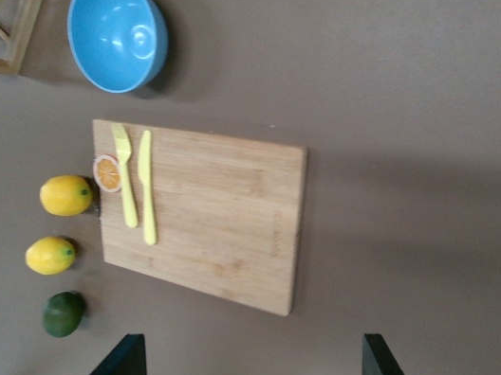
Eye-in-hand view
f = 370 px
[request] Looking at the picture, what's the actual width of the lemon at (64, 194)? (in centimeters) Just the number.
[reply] 7.5
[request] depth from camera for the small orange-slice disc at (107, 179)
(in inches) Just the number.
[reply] 21.9
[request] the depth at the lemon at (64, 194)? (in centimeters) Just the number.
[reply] 55.1
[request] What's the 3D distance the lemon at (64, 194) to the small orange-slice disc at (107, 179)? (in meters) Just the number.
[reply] 0.067
